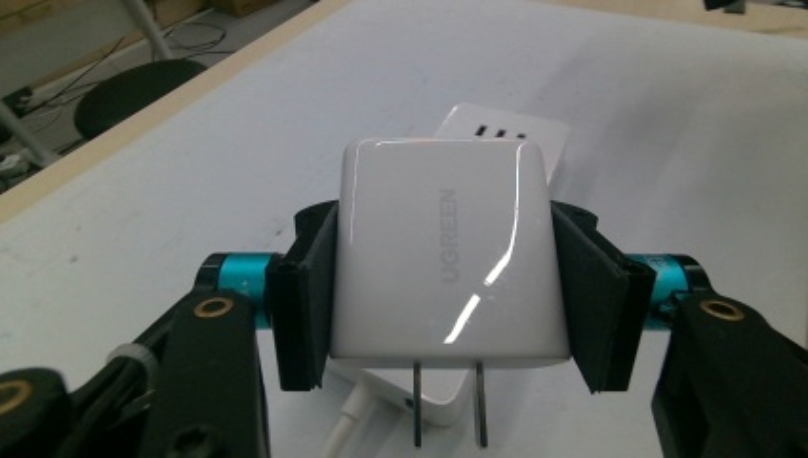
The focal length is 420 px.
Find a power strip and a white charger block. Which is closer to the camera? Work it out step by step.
Power strip: at (473, 121), depth ≈ 30.3 cm
White charger block: at (446, 294), depth ≈ 9.0 cm
Compare the depths: 9.0 < 30.3
Answer: white charger block
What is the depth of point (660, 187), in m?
0.283
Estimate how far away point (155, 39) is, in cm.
158.2
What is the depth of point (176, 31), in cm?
219.2
